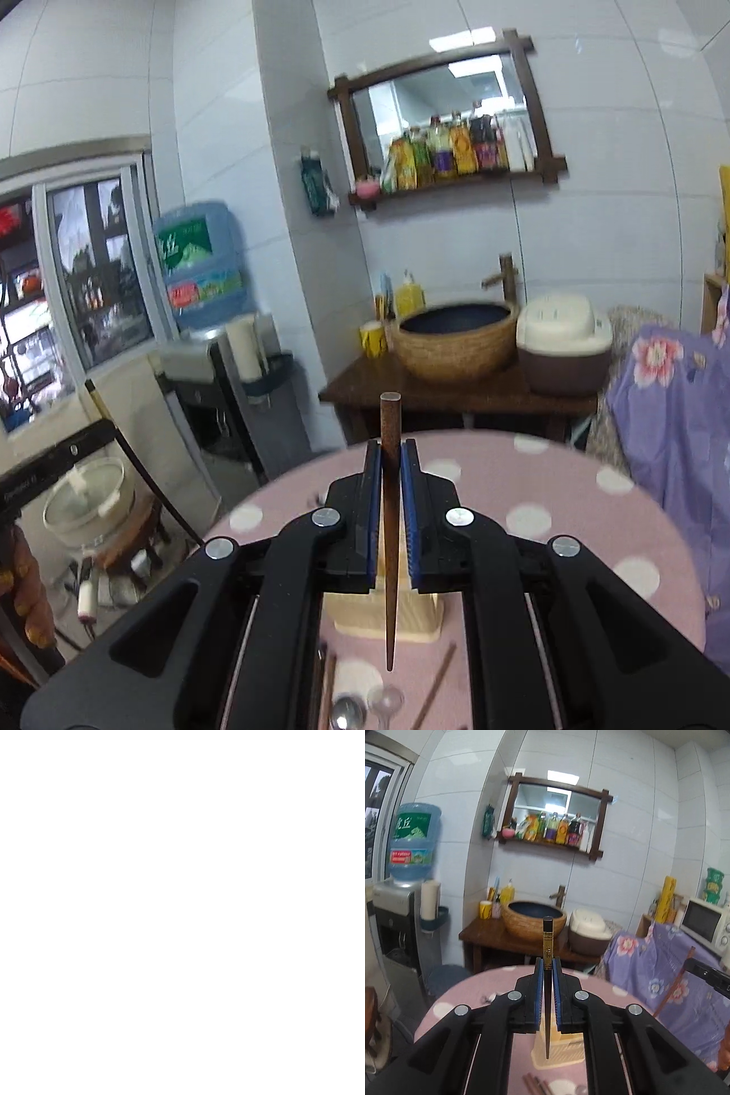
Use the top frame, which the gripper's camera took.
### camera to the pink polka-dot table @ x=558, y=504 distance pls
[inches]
17.3

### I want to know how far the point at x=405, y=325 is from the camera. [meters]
1.060

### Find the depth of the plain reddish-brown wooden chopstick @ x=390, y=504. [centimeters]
11.5

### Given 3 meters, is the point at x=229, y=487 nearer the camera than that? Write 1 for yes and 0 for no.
1

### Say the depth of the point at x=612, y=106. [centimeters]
63.9

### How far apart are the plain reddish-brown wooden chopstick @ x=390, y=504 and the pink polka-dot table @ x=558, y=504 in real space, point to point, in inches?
18.2

